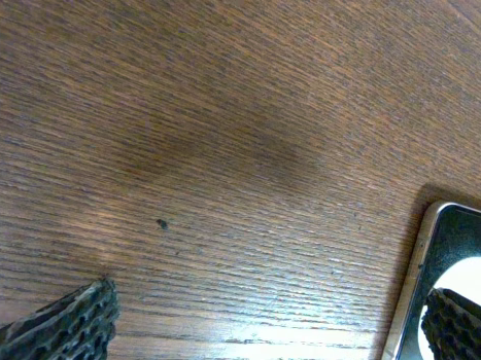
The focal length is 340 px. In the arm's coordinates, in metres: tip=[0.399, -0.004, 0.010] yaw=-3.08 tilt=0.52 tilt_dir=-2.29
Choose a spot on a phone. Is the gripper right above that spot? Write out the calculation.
Phone: pixel (473, 253)
Going straight down, the gripper lands at: (250, 276)
Offset right in the picture ≈ 0.100 m
Offset up in the picture ≈ 0.000 m
Picture right, in the arm's axes = (cos(yaw), sin(yaw)) = (cos(-3.08), sin(-3.08)) = (-0.998, -0.062)
Picture up, in the arm's axes = (-sin(yaw), cos(yaw)) = (0.062, -0.998)
Move = offset right × picture right + offset up × picture up = 0.100 × (-0.998, -0.062) + 0.000 × (0.062, -0.998) = (-0.100, -0.006) m
Goal = tip + move = (0.399, -0.004) + (-0.100, -0.006) = (0.299, -0.010) m
Length of the move = √((-0.100)² + (-0.006)²) = 0.100 m
Lined up (within 0.02 m)? 0.100 ≥ 0.02, so no
